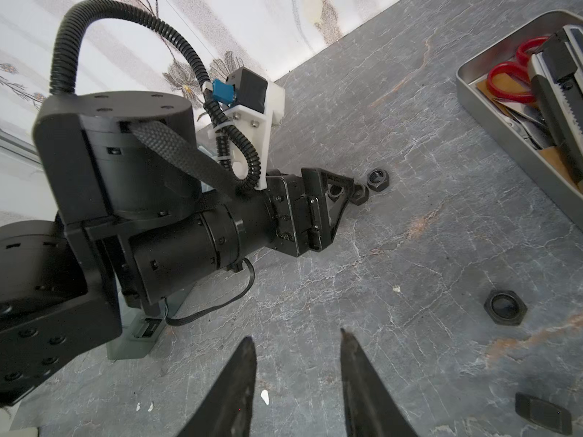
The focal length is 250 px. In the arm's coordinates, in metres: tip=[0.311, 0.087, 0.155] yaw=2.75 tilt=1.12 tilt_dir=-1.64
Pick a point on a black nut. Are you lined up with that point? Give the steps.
Black nut: pixel (504, 307)
Where the gripper would land if it went straight down: (396, 361)
Offset right in the picture ≈ 0.081 m
Offset up in the picture ≈ 0.028 m
Picture right, in the arm's axes = (cos(yaw), sin(yaw)) = (cos(2.75), sin(2.75)) = (-0.924, 0.382)
Picture up, in the arm's axes = (-sin(yaw), cos(yaw)) = (-0.382, -0.924)
Move = offset right × picture right + offset up × picture up = 0.081 × (-0.924, 0.382) + 0.028 × (-0.382, -0.924) = (-0.086, 0.005) m
Target = tip + move = (0.311, 0.087) + (-0.086, 0.005) = (0.225, 0.092) m
Length of the move = √((-0.086)² + 0.005²) = 0.086 m
Lined up (within 0.02 m)? 0.086 ≥ 0.02, so no
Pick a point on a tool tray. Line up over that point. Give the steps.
Tool tray: pixel (531, 162)
Where the gripper would land if it went straight down: (396, 361)
Offset right in the picture ≈ 0.131 m
Offset up in the picture ≈ 0.118 m
Picture right, in the arm's axes = (cos(yaw), sin(yaw)) = (cos(2.75), sin(2.75)) = (-0.924, 0.382)
Picture up, in the arm's axes = (-sin(yaw), cos(yaw)) = (-0.382, -0.924)
Move = offset right × picture right + offset up × picture up = 0.131 × (-0.924, 0.382) + 0.118 × (-0.382, -0.924) = (-0.166, -0.059) m
Target = tip + move = (0.311, 0.087) + (-0.166, -0.059) = (0.145, 0.028) m
Length of the move = √((-0.166)² + (-0.059)²) = 0.176 m
Already lined up (within 0.02 m)? 0.176 ≥ 0.02, so no
